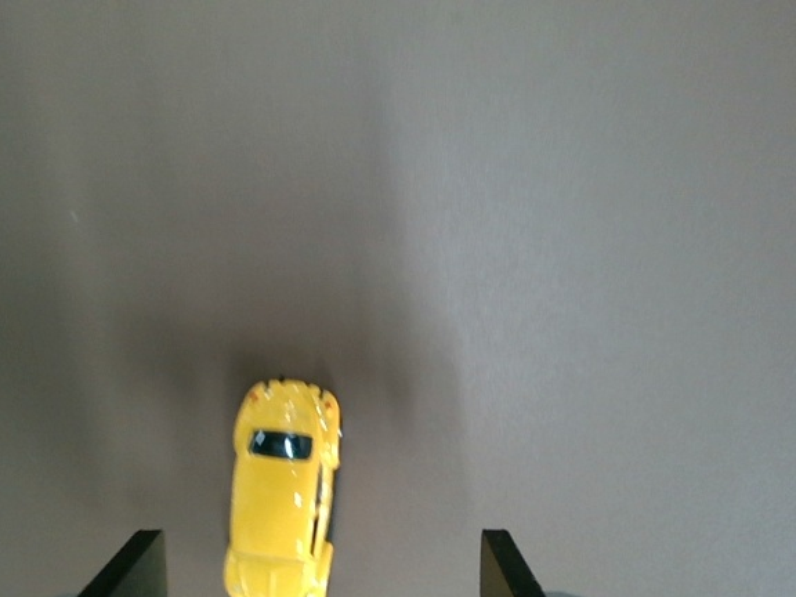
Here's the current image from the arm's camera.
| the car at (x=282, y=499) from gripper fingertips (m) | 0.053 |
